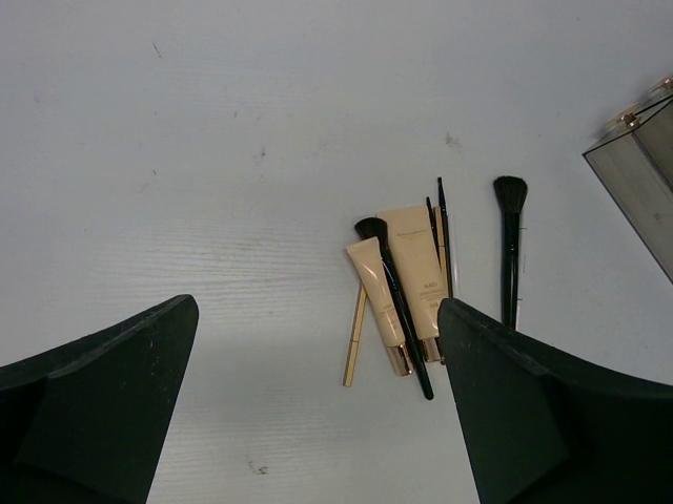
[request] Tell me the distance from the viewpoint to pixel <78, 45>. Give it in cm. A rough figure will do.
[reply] 36 centimeters.
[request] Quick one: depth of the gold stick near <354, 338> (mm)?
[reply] 369 millimeters.
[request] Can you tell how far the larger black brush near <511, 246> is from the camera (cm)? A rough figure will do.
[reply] 41 centimeters.
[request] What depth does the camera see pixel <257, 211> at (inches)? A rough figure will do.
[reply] 15 inches.
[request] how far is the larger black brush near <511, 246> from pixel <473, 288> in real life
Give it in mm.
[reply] 58 millimeters.
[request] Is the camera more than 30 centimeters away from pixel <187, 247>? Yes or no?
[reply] Yes.
